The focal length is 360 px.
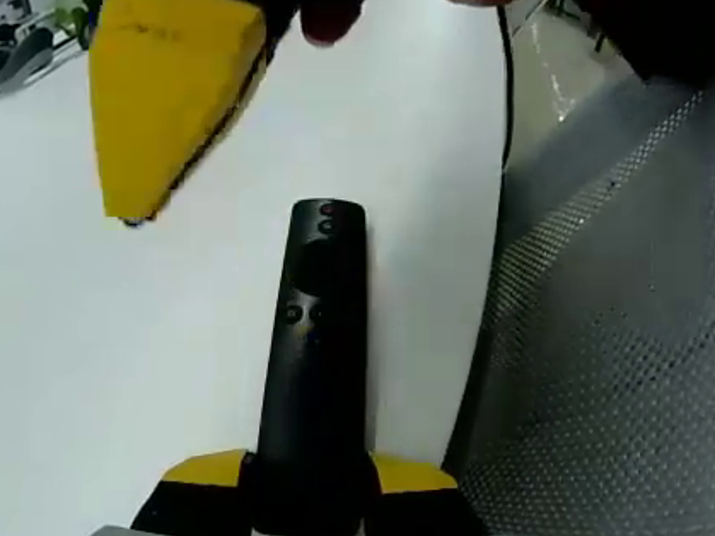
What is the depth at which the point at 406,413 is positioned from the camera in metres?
0.134

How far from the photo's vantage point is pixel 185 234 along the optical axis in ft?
0.579

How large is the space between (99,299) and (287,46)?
1.102 feet

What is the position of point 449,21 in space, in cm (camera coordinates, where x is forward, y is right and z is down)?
(49.0, 16.9, -41.0)

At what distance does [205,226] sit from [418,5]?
628 mm

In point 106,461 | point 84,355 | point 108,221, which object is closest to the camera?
point 106,461

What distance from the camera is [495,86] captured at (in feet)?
1.077

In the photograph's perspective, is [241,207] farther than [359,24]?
No

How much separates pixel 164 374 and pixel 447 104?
28.9 cm

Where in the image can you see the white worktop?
(4, 347)

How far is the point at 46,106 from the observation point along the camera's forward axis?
0.916 feet

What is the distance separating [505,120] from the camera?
288 mm

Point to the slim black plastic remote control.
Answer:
[311, 364]

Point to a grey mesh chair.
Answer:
(669, 347)

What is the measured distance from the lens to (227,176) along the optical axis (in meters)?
0.205

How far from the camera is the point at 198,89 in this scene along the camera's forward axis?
0.046 meters

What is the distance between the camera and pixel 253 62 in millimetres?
48

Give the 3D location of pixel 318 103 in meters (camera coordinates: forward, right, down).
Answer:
(0.265, -0.028, -0.131)

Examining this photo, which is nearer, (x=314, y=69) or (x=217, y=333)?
(x=217, y=333)

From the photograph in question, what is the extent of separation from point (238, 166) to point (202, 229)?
0.180 feet
